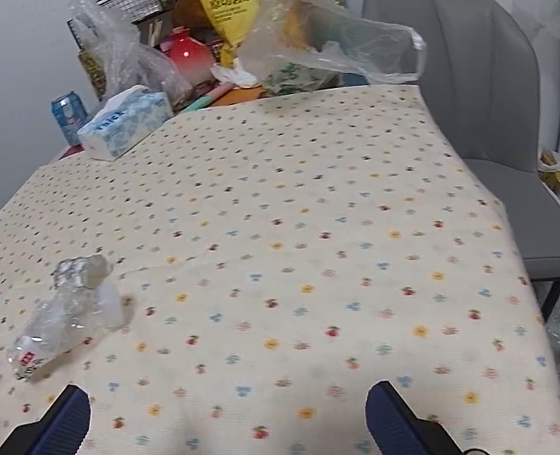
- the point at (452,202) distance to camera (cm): 28.2
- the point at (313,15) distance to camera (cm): 46.8
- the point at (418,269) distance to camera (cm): 23.3
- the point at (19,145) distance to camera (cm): 106.9
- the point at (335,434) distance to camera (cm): 15.7
